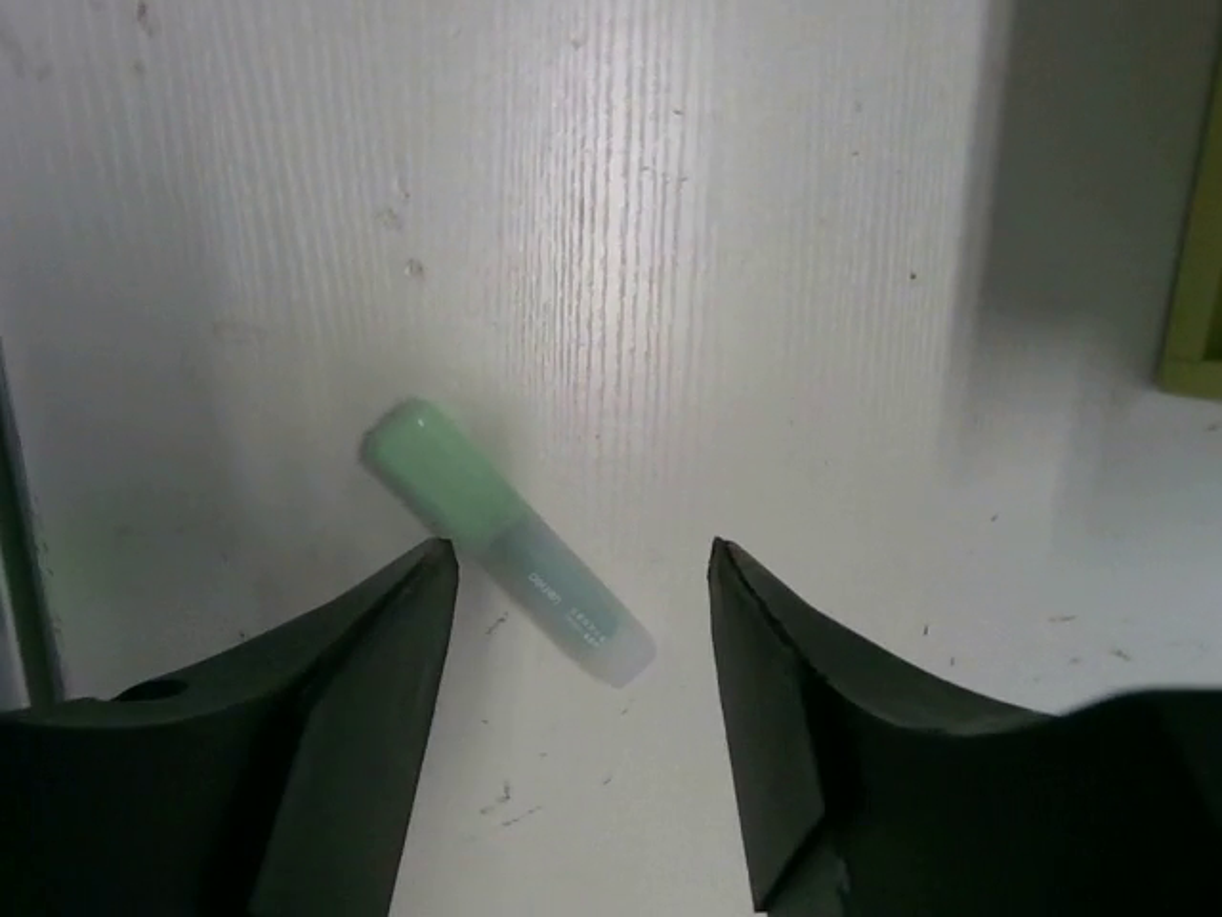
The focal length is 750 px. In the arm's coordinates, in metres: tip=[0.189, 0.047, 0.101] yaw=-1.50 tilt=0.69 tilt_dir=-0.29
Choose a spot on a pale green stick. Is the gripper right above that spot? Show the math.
Pale green stick: at (506, 541)
Going straight down, the gripper lands at: (509, 452)
Offset right in the picture ≈ -0.003 m
Offset up in the picture ≈ -0.026 m
Picture right, in the arm's axes = (cos(yaw), sin(yaw)) = (cos(-1.50), sin(-1.50)) = (0.071, -0.997)
Picture up, in the arm's axes = (-sin(yaw), cos(yaw)) = (0.997, 0.071)
Move = offset right × picture right + offset up × picture up = -0.003 × (0.071, -0.997) + (-0.026) × (0.997, 0.071) = (-0.026, 0.001) m
New position = tip + move = (0.189, 0.047) + (-0.026, 0.001) = (0.163, 0.048) m
Length of the move = √((-0.026)² + 0.001²) = 0.026 m
Lined up (within 0.02 m)? 0.026 ≥ 0.02, so no
